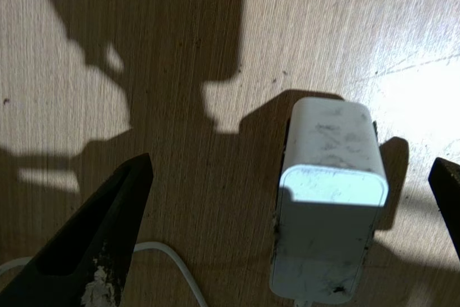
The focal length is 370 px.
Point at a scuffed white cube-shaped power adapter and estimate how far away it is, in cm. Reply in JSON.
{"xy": [334, 185], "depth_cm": 9.8}
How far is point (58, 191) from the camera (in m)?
0.18
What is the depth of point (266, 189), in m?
0.17
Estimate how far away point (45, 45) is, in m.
0.15
